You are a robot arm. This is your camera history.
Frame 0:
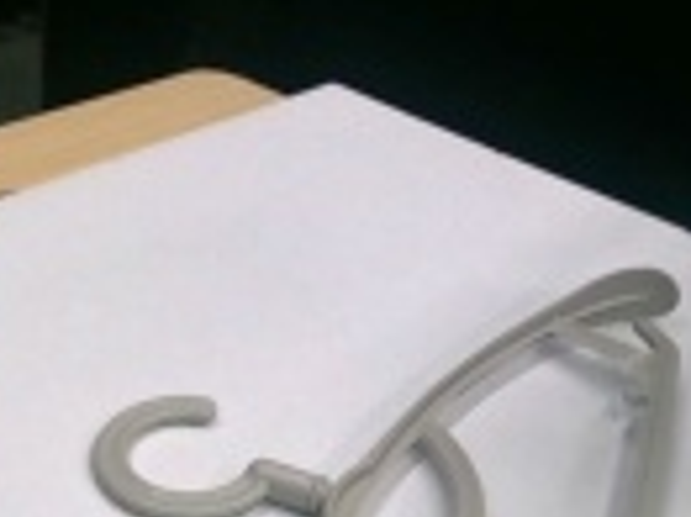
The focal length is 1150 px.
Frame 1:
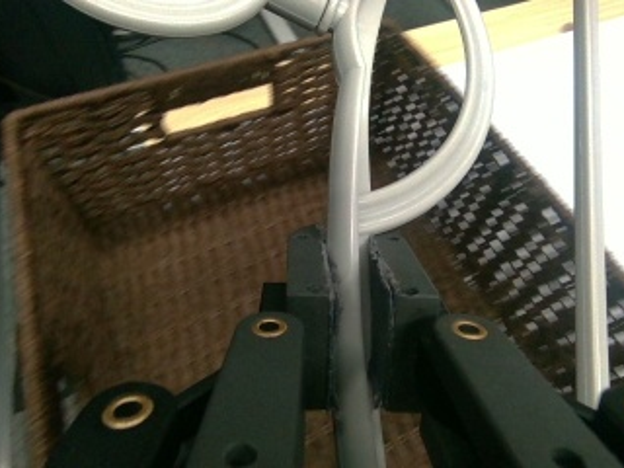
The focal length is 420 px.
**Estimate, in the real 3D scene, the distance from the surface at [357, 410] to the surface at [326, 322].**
Around 0.021 m.

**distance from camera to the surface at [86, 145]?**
Around 0.283 m.

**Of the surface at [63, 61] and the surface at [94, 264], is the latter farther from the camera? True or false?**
False.

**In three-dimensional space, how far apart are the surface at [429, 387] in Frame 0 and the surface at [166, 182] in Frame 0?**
Around 0.195 m.

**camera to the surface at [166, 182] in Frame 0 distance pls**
Around 0.592 m.

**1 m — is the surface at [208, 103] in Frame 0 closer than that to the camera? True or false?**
True.

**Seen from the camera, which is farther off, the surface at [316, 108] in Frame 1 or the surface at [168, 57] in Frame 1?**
The surface at [168, 57] in Frame 1.

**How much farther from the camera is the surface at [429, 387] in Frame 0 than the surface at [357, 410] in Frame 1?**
0.394 m.

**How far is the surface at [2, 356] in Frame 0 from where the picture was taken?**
Around 0.444 m.

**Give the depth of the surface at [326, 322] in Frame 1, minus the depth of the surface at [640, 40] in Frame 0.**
-1.034 m.

